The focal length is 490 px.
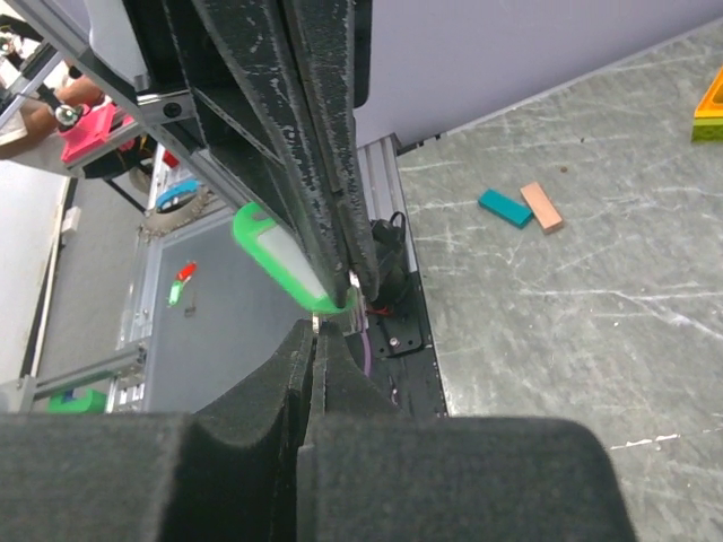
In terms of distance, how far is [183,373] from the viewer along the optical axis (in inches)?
31.16

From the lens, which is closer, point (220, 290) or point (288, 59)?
point (288, 59)

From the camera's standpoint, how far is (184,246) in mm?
951

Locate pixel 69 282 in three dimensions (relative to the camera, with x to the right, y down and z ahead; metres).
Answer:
(-1.533, 0.062, 2.481)

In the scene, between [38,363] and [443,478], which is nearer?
[443,478]

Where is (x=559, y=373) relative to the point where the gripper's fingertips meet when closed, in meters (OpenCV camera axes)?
(0.235, 0.096, 0.411)

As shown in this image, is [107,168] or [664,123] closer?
[664,123]

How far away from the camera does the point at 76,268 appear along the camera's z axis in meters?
2.523

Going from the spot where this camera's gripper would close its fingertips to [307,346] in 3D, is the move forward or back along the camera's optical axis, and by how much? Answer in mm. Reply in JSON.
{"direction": "back", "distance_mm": 30}

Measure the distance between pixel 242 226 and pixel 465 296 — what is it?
1.743 feet

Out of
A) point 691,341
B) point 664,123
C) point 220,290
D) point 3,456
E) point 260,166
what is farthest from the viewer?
point 220,290

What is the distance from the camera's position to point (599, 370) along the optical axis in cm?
54.4

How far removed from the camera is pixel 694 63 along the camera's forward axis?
2.221 feet

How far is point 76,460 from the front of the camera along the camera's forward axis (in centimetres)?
3.1

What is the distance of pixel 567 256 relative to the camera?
0.621 m

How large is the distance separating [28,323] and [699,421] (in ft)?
9.219

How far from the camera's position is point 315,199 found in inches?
4.63

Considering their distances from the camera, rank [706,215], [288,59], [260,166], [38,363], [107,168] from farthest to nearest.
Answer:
1. [38,363]
2. [107,168]
3. [706,215]
4. [260,166]
5. [288,59]

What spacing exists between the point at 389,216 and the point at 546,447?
741 millimetres

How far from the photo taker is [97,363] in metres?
0.865

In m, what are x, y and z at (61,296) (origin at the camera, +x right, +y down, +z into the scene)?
(-1.566, 0.133, 2.465)

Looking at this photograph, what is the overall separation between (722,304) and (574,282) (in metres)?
0.143

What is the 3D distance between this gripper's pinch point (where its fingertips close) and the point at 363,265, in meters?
0.036

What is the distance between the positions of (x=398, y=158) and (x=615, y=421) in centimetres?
50.3

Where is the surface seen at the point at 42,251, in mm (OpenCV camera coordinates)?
(-1793, -111, 2643)

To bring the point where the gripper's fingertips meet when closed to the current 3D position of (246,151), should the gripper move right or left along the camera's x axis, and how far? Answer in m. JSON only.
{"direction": "left", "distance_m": 0.024}

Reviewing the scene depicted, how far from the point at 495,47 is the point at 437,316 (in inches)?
15.94
